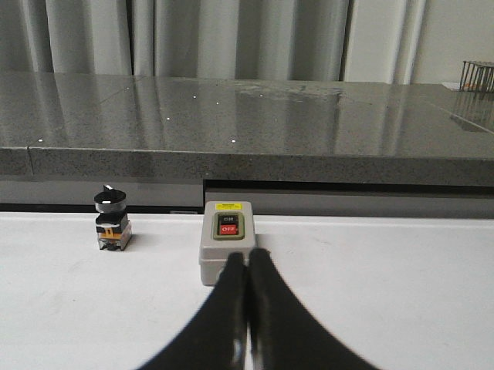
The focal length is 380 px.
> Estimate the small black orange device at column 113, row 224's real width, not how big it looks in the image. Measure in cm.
3.4 centimetres.
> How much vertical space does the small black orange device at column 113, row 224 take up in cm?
6.7 centimetres.
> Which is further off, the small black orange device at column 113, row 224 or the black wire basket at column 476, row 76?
The black wire basket.
